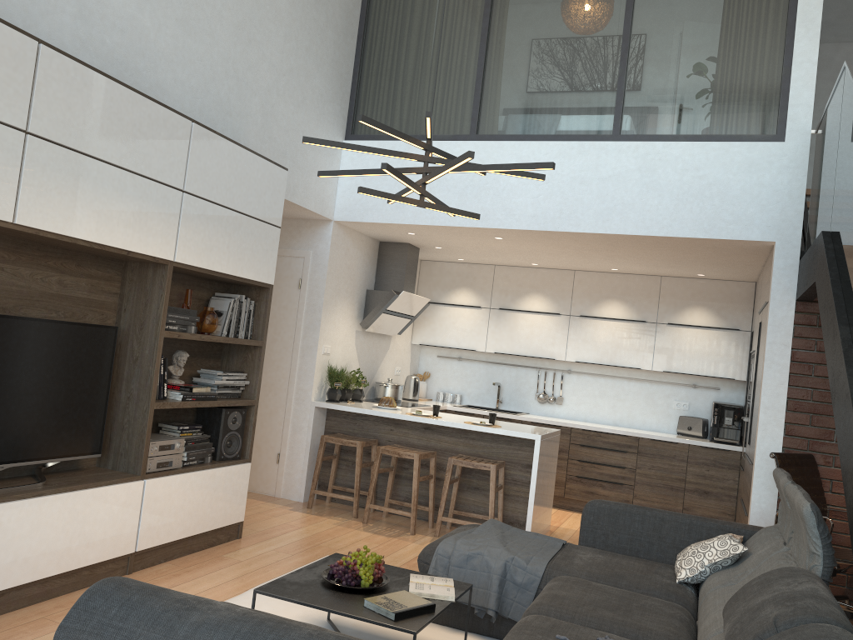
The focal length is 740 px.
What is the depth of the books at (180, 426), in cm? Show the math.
Edges: (158, 425), (202, 428)
Real size ≈ 27.0 cm
Apparent size = √((202 - 158)² + (428 - 425)²) = 44 px
Distance = focal length × real size / apparent size = 740 × 27.0 / 44 = 454.1 cm
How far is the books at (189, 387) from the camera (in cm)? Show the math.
Edges: (166, 386), (211, 389)
Real size ≈ 26.9 cm
Apparent size = √((211 - 166)² + (389 - 386)²) = 45 px
Distance = focal length × real size / apparent size = 740 × 26.9 / 45 = 442.4 cm
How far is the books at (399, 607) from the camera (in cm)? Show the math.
Edges: (364, 601), (434, 608)
Real size ≈ 27.9 cm
Apparent size = √((434 - 364)² + (608 - 601)²) = 70 px
Distance = focal length × real size / apparent size = 740 × 27.9 / 70 = 294.9 cm
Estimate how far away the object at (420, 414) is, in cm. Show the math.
Edges: (407, 415), (441, 415)
Real size ≈ 27.6 cm
Apparent size = 441 - 407 = 34 px
Distance = focal length × real size / apparent size = 740 × 27.6 / 34 = 600.7 cm
